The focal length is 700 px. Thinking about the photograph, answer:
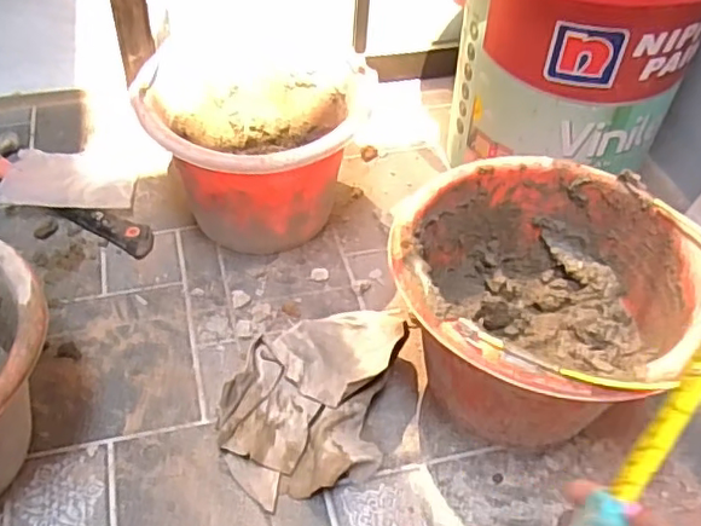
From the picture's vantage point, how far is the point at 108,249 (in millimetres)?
897

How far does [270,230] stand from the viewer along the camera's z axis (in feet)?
2.78

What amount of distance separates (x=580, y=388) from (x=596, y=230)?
0.820ft

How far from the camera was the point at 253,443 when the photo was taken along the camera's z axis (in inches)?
26.45

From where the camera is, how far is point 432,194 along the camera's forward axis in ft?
2.29

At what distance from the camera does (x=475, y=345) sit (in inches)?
22.44

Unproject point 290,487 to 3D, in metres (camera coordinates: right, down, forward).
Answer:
(-0.059, 0.219, 0.673)

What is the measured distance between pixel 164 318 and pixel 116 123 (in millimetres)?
450

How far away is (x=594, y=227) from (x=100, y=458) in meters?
0.56

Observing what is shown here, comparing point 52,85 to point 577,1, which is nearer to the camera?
point 577,1

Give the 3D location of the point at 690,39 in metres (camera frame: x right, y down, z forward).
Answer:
(0.380, -0.250, 0.809)

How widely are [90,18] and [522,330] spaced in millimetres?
1026

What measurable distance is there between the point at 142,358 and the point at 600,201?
523 millimetres

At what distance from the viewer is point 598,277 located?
750 mm

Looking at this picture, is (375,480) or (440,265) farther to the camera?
(440,265)

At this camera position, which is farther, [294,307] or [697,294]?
[294,307]

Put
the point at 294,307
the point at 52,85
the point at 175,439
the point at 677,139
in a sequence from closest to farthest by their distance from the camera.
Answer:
1. the point at 175,439
2. the point at 294,307
3. the point at 677,139
4. the point at 52,85

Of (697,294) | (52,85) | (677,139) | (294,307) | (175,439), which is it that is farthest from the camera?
(52,85)

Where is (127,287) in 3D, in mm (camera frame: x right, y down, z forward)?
(-277, 30, 853)

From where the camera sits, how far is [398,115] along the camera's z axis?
3.707 feet

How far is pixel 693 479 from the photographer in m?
0.70

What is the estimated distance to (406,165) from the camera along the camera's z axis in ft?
3.41

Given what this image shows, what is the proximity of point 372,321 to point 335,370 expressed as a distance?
0.214 feet
